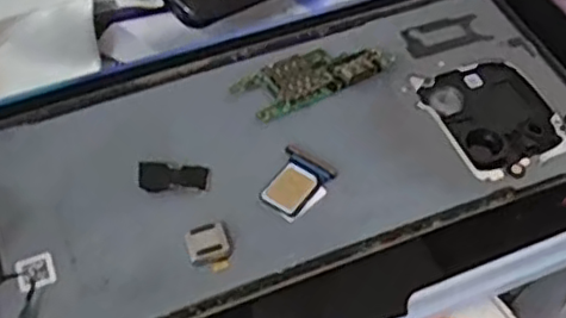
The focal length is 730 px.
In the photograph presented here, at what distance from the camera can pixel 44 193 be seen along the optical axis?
182mm

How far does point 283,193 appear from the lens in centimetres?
17.6

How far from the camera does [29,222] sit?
177mm

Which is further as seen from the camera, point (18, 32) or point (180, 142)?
point (18, 32)

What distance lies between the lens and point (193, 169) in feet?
0.600

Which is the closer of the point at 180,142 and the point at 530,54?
the point at 180,142

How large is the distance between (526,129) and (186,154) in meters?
0.091

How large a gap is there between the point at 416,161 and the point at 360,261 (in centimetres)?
3.5

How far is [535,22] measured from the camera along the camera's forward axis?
21.7 cm

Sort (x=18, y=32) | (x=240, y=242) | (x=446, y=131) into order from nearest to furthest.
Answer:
(x=240, y=242)
(x=446, y=131)
(x=18, y=32)

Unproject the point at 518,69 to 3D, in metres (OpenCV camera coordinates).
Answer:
(0.068, -0.026, 0.209)

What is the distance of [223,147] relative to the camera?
0.618 ft

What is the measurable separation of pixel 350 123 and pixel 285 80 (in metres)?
0.022

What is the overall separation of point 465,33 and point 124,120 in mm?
102

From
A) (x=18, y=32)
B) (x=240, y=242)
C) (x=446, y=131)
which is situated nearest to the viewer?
(x=240, y=242)

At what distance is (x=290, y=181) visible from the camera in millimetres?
179

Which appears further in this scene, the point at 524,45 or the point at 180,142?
the point at 524,45

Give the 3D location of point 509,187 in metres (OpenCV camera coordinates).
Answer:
(0.056, 0.007, 0.181)

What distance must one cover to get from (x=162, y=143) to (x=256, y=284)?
0.158 ft

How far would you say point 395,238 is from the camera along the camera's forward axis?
0.170 metres

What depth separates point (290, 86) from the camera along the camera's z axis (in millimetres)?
198

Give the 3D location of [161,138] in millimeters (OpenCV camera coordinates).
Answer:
(-32, -5, 190)

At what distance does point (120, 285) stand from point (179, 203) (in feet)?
0.081
